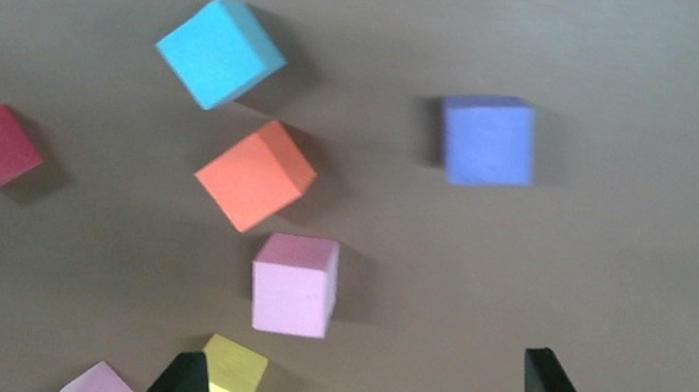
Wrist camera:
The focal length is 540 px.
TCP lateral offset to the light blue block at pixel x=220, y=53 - left by 0.121 metres
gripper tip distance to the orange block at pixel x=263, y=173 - 0.271 metres
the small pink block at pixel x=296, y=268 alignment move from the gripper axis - left by 0.072 metres; down by 0.058 metres
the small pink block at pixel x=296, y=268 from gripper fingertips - 0.279 metres
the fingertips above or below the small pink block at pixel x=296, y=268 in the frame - below
